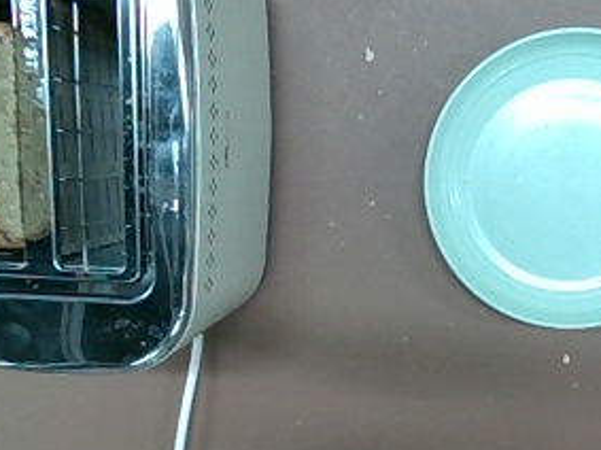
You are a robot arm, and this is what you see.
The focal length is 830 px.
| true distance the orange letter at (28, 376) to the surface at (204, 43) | not found |
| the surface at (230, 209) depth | 49 cm |
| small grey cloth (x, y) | not in this picture |
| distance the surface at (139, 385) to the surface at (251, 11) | 28 cm |
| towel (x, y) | towel not visible |
